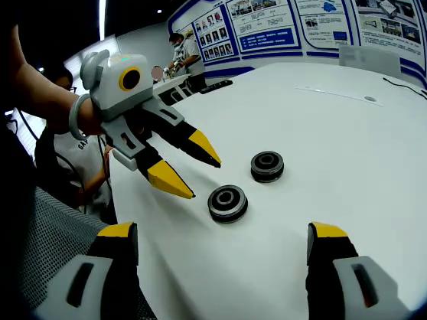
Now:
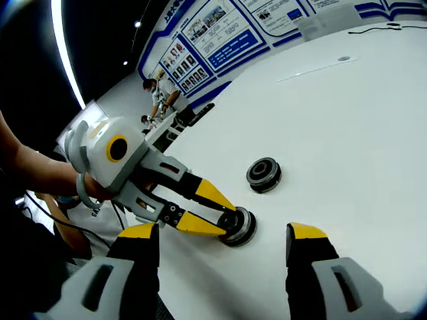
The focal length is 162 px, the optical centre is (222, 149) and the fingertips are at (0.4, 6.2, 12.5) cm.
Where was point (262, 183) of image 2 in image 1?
[264, 173]
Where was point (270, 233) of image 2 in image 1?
[260, 222]
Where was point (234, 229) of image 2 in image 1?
[227, 206]
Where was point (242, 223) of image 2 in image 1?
[236, 203]
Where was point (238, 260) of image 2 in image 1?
[221, 237]
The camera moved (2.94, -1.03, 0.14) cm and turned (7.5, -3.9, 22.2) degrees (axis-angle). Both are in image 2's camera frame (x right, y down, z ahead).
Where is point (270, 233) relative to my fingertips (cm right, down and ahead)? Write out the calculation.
Match in image 1: (260, 222)
Lens distortion: noticeable, but triangulation still works here
With the camera's turn undone = (260, 222) rotated by (-7.5, 3.9, -22.2) degrees = (306, 226)
Shift in x = 306 − 270 = 36 px
Pixels from centre = 306 − 222 = 84 px
Depth = (focal length × move right − pixels from centre × move ahead) / shift = (162 × 2.94 − 84 × 0.14) / 36 = (476.28 − 11.76) / 36 = 464.52 / 36 = 12.9 cm
Right of the camera ≈ 4.4 cm
Down from the camera ≈ 7.7 cm
Offset = (right, down, depth) − fingertips = (4.4, 7.7, 12.9) − (0.4, 6.2, 12.5) = (4.0, 1.5, 0.4) cm
Is that point where the fingertips would close? maybe
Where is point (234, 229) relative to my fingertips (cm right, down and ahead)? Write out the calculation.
Match in image 1: (227, 206)
Lens distortion: small
With the camera's turn undone = (227, 206) rotated by (-7.5, 3.9, -22.2) degrees = (265, 222)
Shift in x = 265 − 234 = 31 px
Pixels from centre = 265 − 222 = 43 px
Depth = (focal length × move right − pixels from centre × move ahead) / shift = (162 × 2.94 − 43 × 0.14) / 31 = (476.28 − 6.02) / 31 = 470.26 / 31 = 15.2 cm
Right of the camera ≈ 1.2 cm
Down from the camera ≈ 8.2 cm
Offset = (right, down, depth) − fingertips = (1.2, 8.2, 15.2) − (0.4, 6.2, 12.5) = (0.8, 2.0, 2.7) cm
Is that point where the fingertips would close? no
